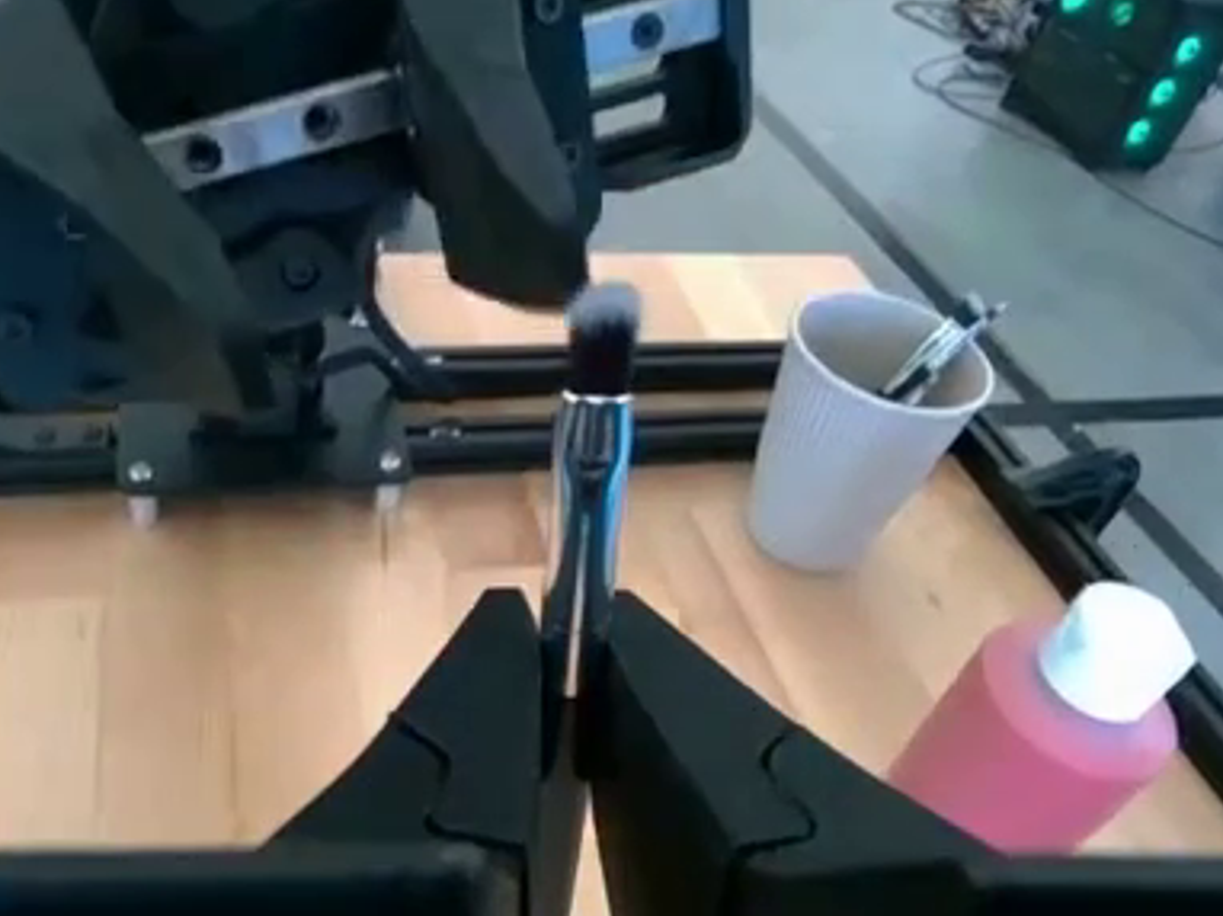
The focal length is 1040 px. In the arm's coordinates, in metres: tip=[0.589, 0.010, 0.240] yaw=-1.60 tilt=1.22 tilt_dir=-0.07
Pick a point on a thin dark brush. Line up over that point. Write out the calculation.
Thin dark brush: pixel (584, 440)
Going straight down, the gripper lands at: (569, 637)
Error right in the image ~ -0.004 m
Error up in the image ~ -0.002 m
Image right, in the arm's axes = (cos(yaw), sin(yaw)) = (cos(-1.60), sin(-1.60)) = (-0.029, -1.000)
Image up, in the arm's axes = (-sin(yaw), cos(yaw)) = (1.000, -0.029)
Move = error right * image right + error up * image up = -0.004 * (-0.029, -1.000) + (-0.002) * (1.000, -0.029) = (-0.002, 0.004) m
New position = tip + move = (0.589, 0.010) + (-0.002, 0.004) = (0.587, 0.014) m
Distance to move = sqrt((-0.002)**2 + 0.004**2) = 0.004 m
Lined up before moving (within 0.02 m)? 0.004 < 0.02, so yes
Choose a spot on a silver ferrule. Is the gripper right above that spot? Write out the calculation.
Silver ferrule: pixel (568, 584)
Going straight down, the gripper lands at: (569, 637)
Error right in the image ~ -0.004 m
Error up in the image ~ -0.008 m, ignoring height (the point only appears above the landing spot because of the viewpoint)
Image right, in the arm's axes = (cos(yaw), sin(yaw)) = (cos(-1.60), sin(-1.60)) = (-0.029, -1.000)
Image up, in the arm's axes = (-sin(yaw), cos(yaw)) = (1.000, -0.029)
Move = error right * image right + error up * image up = -0.004 * (-0.029, -1.000) + (-0.008) * (1.000, -0.029) = (-0.008, 0.004) m
New position = tip + move = (0.589, 0.010) + (-0.008, 0.004) = (0.581, 0.014) m
Distance to move = sqrt((-0.008)**2 + 0.004**2) = 0.009 m
Lined up (within 0.02 m)? 0.009 < 0.02, so yes
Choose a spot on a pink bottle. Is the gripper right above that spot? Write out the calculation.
Pink bottle: pixel (1051, 731)
Going straight down, the gripper lands at: (569, 637)
Error right in the image ~ 0.147 m
Error up in the image ~ 0.079 m, ignoring height (the point only appears below the landing spot because of the viewpoint)
Image right, in the arm's axes = (cos(yaw), sin(yaw)) = (cos(-1.60), sin(-1.60)) = (-0.029, -1.000)
Image up, in the arm's axes = (-sin(yaw), cos(yaw)) = (1.000, -0.029)
Move = error right * image right + error up * image up = 0.147 * (-0.029, -1.000) + 0.079 * (1.000, -0.029) = (0.075, -0.149) m
New position = tip + move = (0.589, 0.010) + (0.075, -0.149) = (0.664, -0.139) m
Distance to move = sqrt(0.075**2 + (-0.149)**2) = 0.167 m
Lined up (within 0.02 m)? 0.167 >= 0.02, so no
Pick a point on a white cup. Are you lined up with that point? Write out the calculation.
White cup: pixel (856, 427)
Going straight down, the gripper lands at: (569, 637)
Error right in the image ~ 0.161 m
Error up in the image ~ 0.252 m
Image right, in the arm's axes = (cos(yaw), sin(yaw)) = (cos(-1.60), sin(-1.60)) = (-0.029, -1.000)
Image up, in the arm's axes = (-sin(yaw), cos(yaw)) = (1.000, -0.029)
Move = error right * image right + error up * image up = 0.161 * (-0.029, -1.000) + 0.252 * (1.000, -0.029) = (0.247, -0.168) m
New position = tip + move = (0.589, 0.010) + (0.247, -0.168) = (0.836, -0.158) m
Distance to move = sqrt(0.247**2 + (-0.168)**2) = 0.299 m
Lined up (within 0.02 m)? 0.299 >= 0.02, so no
